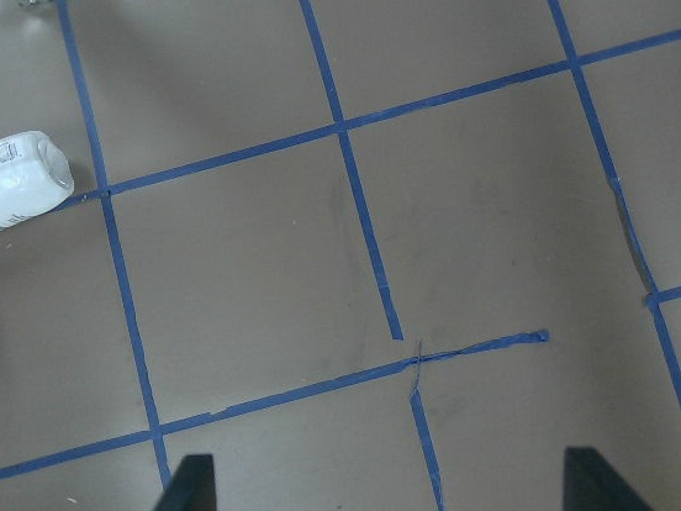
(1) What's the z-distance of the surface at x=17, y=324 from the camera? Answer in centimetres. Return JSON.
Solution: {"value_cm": 55.9}
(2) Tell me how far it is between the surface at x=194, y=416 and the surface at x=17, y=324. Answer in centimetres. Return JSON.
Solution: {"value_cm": 19.7}
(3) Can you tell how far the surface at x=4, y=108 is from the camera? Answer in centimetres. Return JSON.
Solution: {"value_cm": 58.0}
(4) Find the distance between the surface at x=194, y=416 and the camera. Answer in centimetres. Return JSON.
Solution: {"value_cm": 54.3}
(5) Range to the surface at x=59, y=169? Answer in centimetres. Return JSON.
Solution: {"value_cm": 54.1}
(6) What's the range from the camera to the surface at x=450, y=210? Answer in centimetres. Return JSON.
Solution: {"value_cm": 55.0}
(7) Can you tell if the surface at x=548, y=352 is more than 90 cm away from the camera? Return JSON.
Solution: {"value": false}
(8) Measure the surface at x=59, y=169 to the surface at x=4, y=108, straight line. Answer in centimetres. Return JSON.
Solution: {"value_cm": 10.9}
